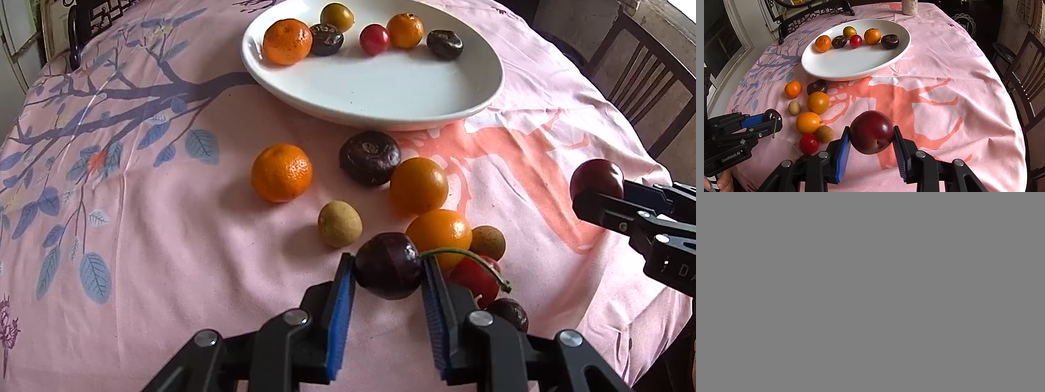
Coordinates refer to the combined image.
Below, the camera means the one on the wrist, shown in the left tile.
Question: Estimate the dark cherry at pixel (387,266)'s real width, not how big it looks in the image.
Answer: 2.6 centimeters

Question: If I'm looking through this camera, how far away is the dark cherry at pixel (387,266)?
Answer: 11.0 centimeters

